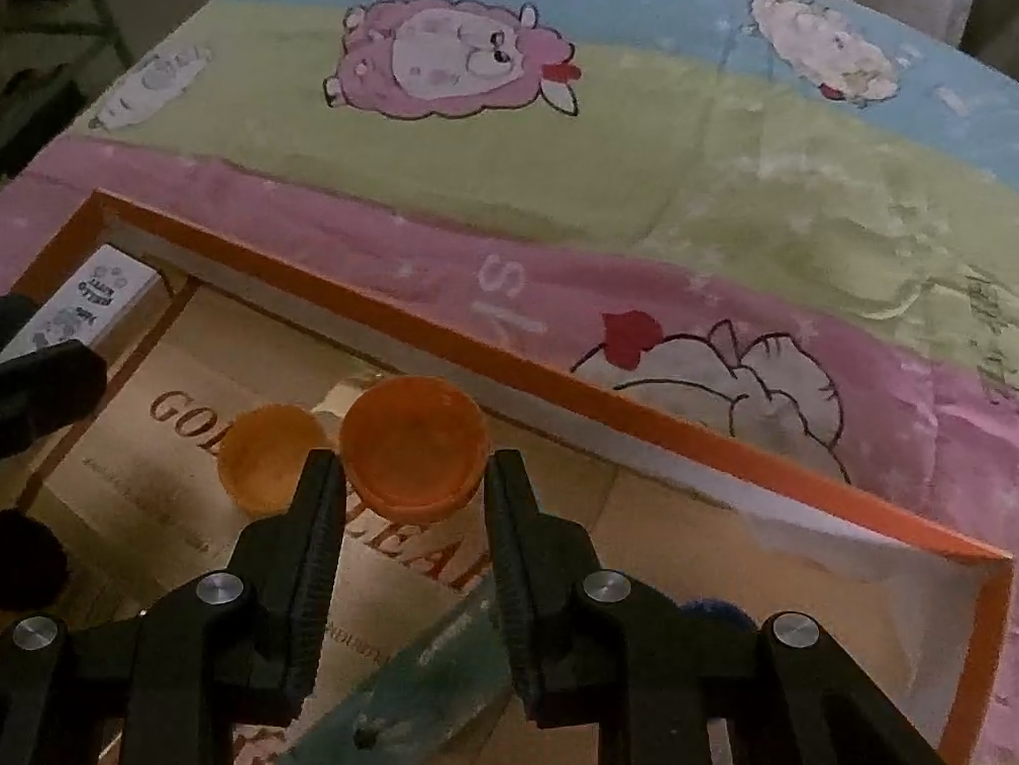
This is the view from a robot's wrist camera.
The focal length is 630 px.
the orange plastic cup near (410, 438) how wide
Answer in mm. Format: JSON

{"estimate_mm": 30}

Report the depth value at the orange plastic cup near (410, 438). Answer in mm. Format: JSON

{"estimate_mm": 124}

